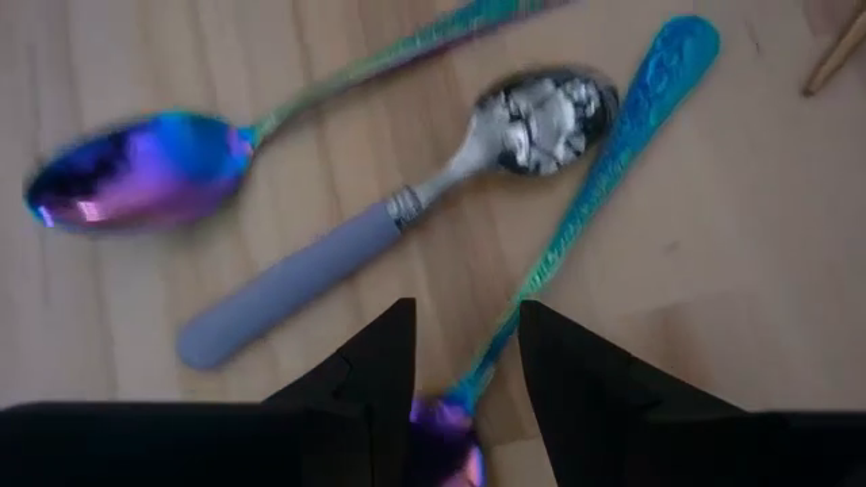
From the camera's view, is the teal handle located at (x=625, y=135) to the left of my hand? Reply YES or NO.
NO
Toward which side of the picture must the lavender handle located at (x=313, y=264) be pushed to come into line with the gripper?
Right
What horizontal direction, left or right, takes the purple bowl located at (x=440, y=447) to the teal handle located at (x=625, y=135) in this picture?
Right
Which way, up or down in the image, would the teal handle located at (x=625, y=135) have to slide to end up at the purple bowl located at (x=440, y=447)?
Down
Which direction on screen, down or up, brings the lavender handle located at (x=313, y=264) to the teal handle located at (x=625, y=135)?
Up
